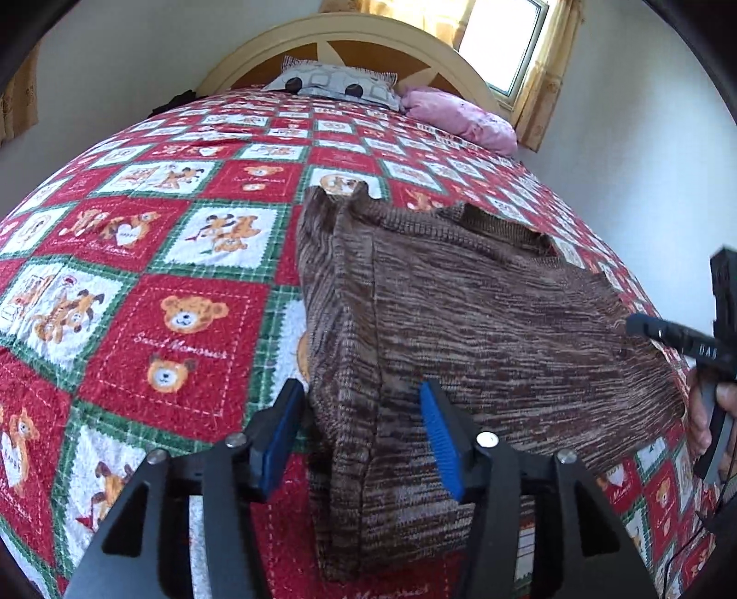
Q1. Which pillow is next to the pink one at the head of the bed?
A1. The light grey one with dark spots

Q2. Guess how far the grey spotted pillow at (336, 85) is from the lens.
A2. 36.5 in

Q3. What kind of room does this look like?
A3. A bedroom

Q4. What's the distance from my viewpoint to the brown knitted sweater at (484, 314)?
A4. 6.7 in

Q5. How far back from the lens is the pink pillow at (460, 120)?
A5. 38.4 in

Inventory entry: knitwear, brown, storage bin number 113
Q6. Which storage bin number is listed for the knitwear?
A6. Bin 113

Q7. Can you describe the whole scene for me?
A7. A brown knitted garment is laid out on a bed with a red, white and green bedspread printed with bears and other cartoon animals. Pillows rest against a curved headboard, with a curtained window behind it. Black gripper jaws with blue pads reach in from the bottom, and a hand holding another black device is at the right edge.

